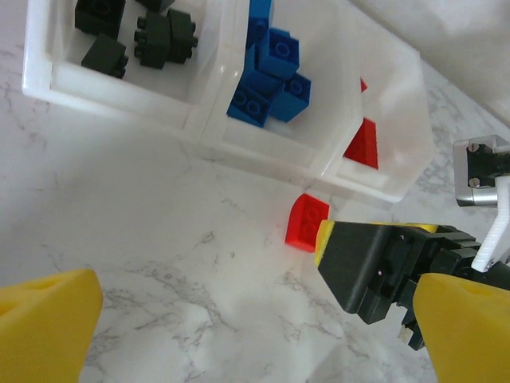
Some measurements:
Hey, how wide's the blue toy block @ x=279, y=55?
Approximately 3.9 cm.

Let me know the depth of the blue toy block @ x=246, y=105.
Approximately 29.1 cm.

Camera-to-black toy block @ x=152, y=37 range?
Approximately 25.1 cm.

